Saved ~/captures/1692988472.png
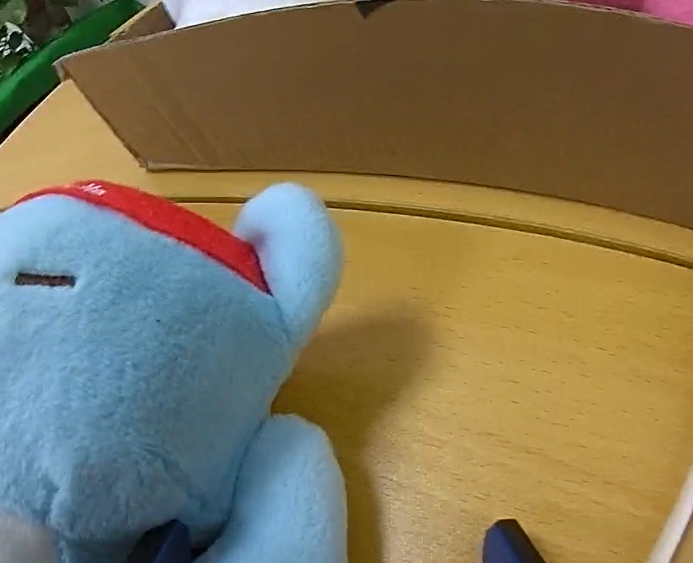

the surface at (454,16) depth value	140 millimeters.
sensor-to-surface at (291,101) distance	201 millimeters.
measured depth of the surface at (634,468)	119 millimeters.
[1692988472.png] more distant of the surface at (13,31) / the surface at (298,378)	The surface at (13,31).
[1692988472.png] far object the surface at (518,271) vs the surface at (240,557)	The surface at (518,271).
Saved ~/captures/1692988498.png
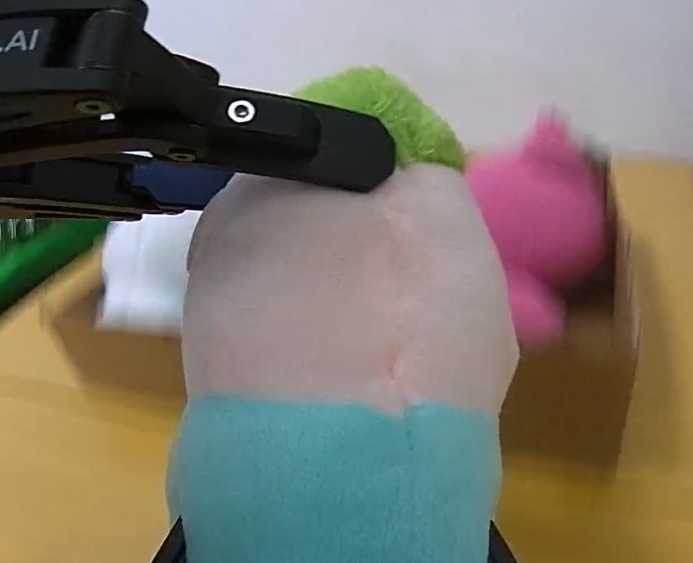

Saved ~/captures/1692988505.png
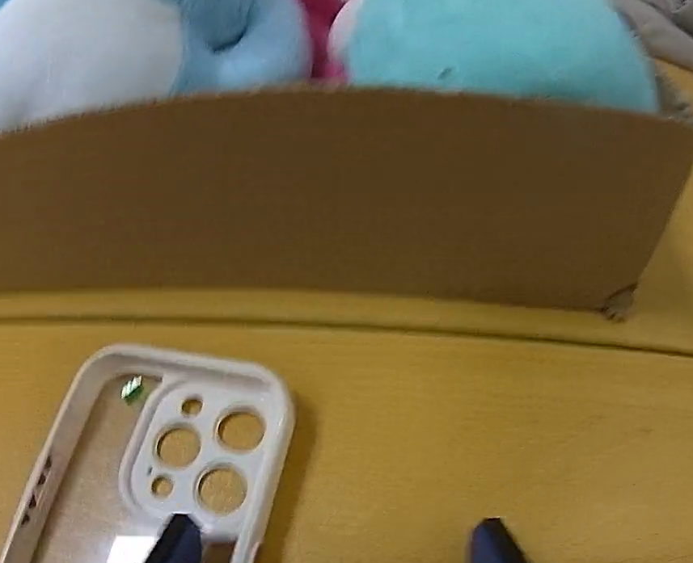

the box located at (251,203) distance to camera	145 millimeters.
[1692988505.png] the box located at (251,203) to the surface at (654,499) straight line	149 millimeters.
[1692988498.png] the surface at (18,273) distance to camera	1069 millimeters.
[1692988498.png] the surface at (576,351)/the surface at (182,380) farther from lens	The surface at (182,380).
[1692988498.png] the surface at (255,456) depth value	92 millimeters.
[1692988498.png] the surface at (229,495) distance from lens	90 millimeters.
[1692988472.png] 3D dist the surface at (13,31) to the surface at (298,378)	1284 millimeters.
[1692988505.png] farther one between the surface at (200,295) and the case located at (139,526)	The surface at (200,295).
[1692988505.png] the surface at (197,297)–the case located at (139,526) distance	85 millimeters.
